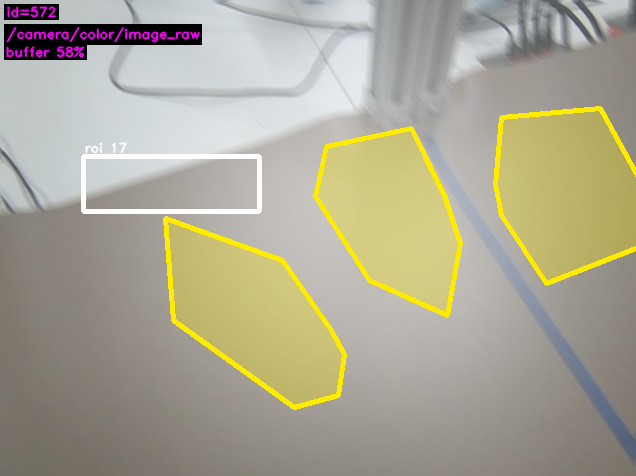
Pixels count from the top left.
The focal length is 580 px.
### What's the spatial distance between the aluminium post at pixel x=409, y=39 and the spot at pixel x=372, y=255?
Best guess: 16.0 cm.

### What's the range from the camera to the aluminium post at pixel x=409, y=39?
It's roughly 43.1 cm from the lens.

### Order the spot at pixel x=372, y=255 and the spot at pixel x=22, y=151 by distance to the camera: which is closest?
The nearer one is the spot at pixel x=372, y=255.

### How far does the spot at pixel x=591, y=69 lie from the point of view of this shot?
Maybe 53.8 cm.

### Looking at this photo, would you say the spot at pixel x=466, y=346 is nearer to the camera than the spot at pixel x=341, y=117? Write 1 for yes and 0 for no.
1

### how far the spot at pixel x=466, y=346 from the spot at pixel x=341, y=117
Estimated: 22.5 cm.

